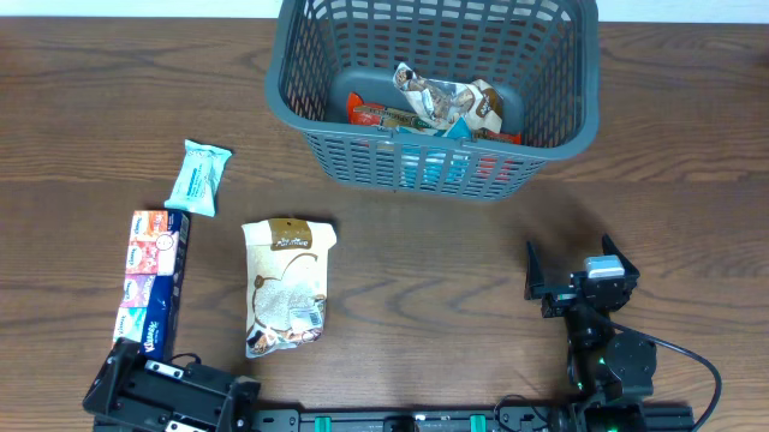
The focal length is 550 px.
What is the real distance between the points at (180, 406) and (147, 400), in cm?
3.4
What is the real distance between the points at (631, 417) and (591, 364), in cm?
7.8
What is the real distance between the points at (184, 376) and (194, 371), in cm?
0.9
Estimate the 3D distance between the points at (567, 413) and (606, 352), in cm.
15.1
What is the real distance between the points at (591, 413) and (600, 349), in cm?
8.9
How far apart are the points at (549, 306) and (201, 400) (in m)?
0.431
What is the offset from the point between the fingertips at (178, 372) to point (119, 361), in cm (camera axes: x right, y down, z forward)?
-4.3, -1.1, -0.9
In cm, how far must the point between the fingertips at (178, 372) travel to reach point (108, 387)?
6.0
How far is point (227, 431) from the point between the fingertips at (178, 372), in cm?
7.2
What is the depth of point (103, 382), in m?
0.449
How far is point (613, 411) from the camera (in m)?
0.655
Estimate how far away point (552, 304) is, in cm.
69.9
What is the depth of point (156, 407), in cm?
49.7
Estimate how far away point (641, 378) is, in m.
0.590
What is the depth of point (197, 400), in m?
0.521
